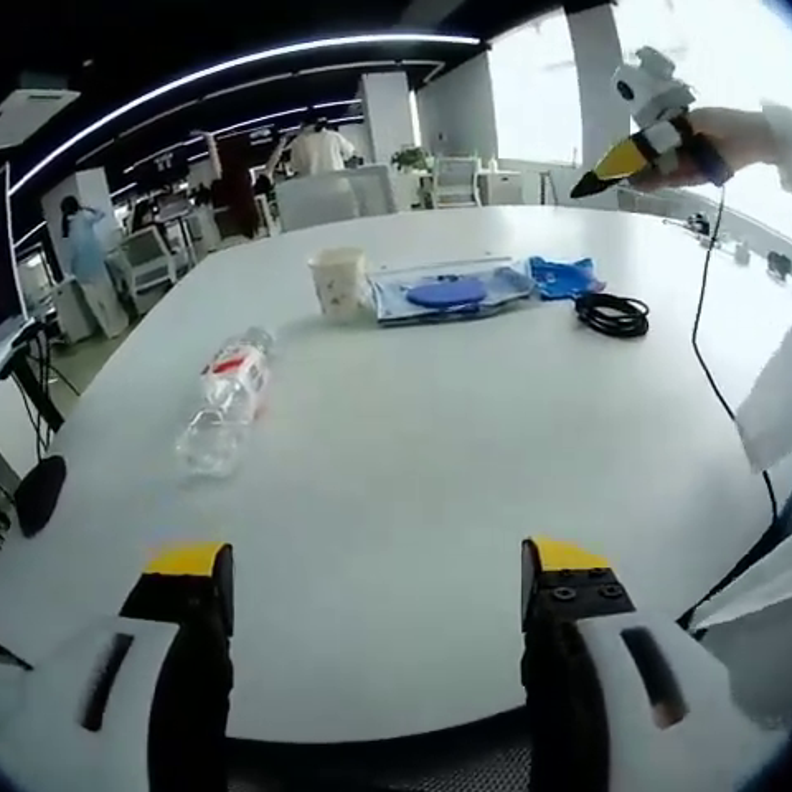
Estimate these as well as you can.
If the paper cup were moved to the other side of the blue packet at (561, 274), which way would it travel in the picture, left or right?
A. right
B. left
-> A. right
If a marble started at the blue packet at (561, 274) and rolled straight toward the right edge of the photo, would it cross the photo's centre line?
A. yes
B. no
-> B. no
